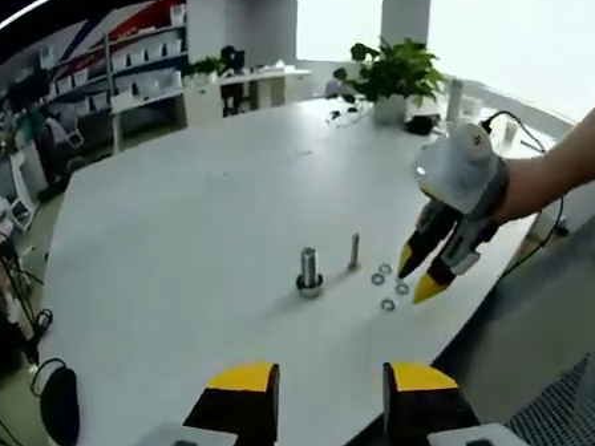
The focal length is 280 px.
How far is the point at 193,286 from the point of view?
388 millimetres

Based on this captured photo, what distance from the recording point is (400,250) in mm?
428

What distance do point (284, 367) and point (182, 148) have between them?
0.85m

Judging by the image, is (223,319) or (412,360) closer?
(412,360)

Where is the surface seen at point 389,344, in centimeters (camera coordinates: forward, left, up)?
(29.4, -10.6, -14.2)

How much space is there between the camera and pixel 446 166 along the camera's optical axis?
211mm

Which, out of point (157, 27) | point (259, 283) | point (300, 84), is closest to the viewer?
point (259, 283)

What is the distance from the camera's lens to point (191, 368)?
280 mm

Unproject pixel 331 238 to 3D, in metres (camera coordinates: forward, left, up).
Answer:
(0.462, -0.056, -0.025)

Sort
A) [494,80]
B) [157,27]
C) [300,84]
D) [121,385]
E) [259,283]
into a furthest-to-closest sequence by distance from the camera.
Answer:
1. [157,27]
2. [300,84]
3. [494,80]
4. [259,283]
5. [121,385]

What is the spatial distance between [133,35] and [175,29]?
0.80 meters

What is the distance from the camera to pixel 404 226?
47.8cm

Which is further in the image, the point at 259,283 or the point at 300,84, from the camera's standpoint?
the point at 300,84

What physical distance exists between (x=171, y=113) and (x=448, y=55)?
4348 millimetres

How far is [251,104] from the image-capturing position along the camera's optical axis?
3.85 meters

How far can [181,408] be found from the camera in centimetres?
23.9

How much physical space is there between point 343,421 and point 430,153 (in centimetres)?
27.2

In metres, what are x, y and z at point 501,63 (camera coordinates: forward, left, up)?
(1.679, -1.718, 1.457)

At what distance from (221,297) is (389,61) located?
96.0 centimetres

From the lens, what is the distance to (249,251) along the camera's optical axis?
0.44 m

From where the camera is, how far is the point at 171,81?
8.973 ft

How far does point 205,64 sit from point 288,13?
1.88 m

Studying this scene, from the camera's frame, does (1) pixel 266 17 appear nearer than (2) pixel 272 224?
No
